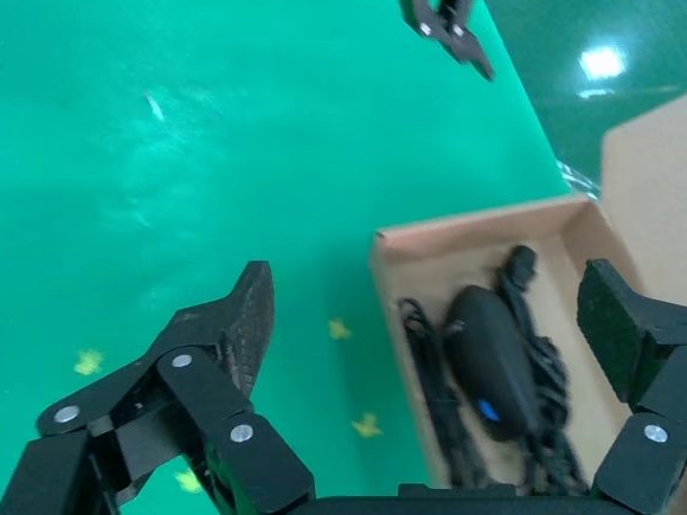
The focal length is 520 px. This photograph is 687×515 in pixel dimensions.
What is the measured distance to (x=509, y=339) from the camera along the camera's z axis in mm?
318

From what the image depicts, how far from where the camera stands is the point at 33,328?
337 mm

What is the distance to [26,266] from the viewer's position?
0.354 m

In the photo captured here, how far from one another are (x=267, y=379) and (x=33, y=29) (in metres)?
0.348

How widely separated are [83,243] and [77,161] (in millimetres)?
69

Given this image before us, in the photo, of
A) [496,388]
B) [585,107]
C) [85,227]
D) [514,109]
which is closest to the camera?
[496,388]

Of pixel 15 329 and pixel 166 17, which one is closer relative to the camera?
pixel 15 329

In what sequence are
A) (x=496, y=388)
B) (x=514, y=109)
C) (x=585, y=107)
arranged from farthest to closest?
(x=585, y=107) → (x=514, y=109) → (x=496, y=388)

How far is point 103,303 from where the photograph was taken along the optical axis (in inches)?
13.82

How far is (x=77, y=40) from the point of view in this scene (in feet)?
1.464

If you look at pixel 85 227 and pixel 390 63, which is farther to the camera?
pixel 390 63

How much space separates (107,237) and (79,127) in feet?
0.325

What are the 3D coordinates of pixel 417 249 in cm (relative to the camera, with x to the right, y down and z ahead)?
(5.2, -0.6, 35.8)

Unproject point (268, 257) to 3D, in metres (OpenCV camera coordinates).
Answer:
(-0.053, 0.000, 0.380)

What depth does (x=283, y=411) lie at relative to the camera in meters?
0.334

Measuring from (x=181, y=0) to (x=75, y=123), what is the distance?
162 millimetres

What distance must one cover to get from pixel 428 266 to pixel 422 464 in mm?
135

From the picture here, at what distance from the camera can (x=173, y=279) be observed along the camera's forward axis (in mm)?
364

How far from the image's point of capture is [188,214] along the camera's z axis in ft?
1.272

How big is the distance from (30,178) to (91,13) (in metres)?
0.172

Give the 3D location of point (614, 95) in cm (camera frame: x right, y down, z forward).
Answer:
(64.5, -38.7, 116.5)

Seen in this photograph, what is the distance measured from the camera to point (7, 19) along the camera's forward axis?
444mm

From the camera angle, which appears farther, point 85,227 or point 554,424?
point 85,227
